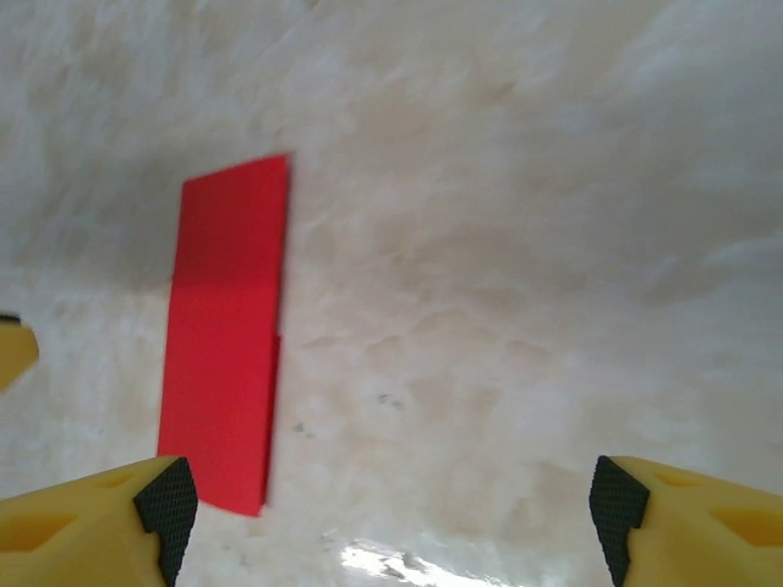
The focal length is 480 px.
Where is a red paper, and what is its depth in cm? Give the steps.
Pixel: (224, 341)
Edge pixels: (209, 503), (237, 167)
Apparent span = sqrt((237 - 209)^2 + (503 - 167)^2) = 337 px
Real span: about 20.2 cm
Depth = focal length * real span / apparent span = 480 * 20.2 / 337 = 28.8 cm
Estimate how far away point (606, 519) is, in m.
0.089
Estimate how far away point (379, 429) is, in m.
0.230
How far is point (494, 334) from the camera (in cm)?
20.9
